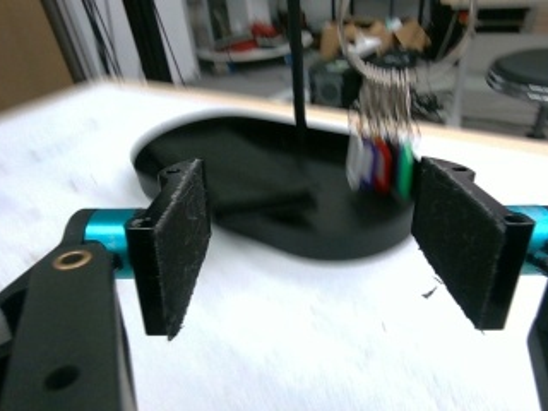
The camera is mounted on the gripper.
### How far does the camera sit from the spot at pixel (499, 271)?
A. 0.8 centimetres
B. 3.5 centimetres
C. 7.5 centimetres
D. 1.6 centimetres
C

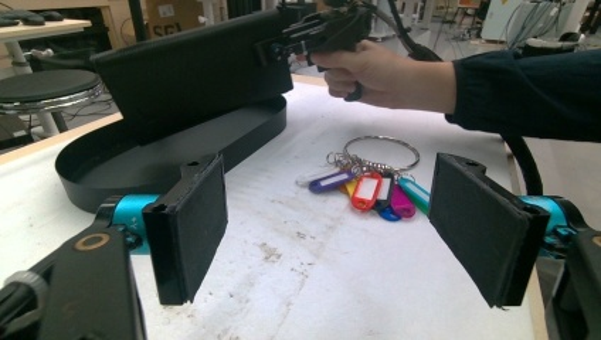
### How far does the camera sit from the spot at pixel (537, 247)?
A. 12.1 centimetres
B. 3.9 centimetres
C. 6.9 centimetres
C

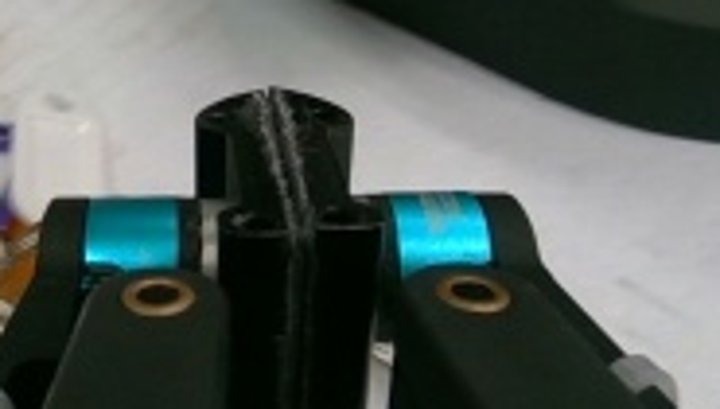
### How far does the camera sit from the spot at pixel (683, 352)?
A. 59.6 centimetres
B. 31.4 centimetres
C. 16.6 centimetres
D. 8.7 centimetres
C

